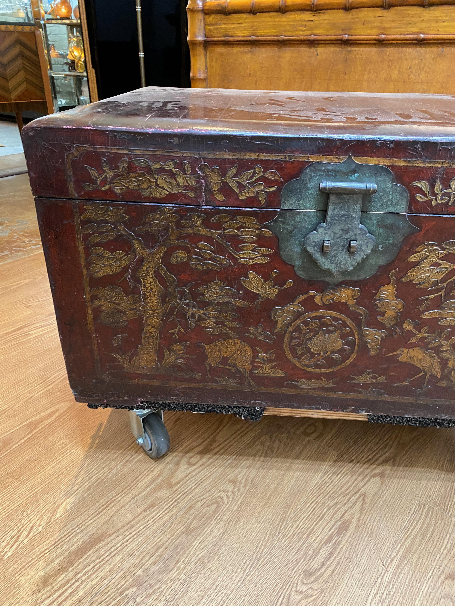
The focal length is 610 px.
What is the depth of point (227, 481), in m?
1.069
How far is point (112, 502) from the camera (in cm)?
102.5
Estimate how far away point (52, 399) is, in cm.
126.0
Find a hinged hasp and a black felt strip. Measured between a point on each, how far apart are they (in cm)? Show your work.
Hinged hasp: at (341, 228), depth ≈ 86.8 cm
Black felt strip: at (192, 408), depth ≈ 104.1 cm
Difference across the image ≈ 36.0 cm
Depth difference = 104.1 - 86.8 = 17.3 cm
Distance = sqrt(difference across the image^2 + depth difference^2) = sqrt(36.0^2 + 17.3^2) = 39.9 cm
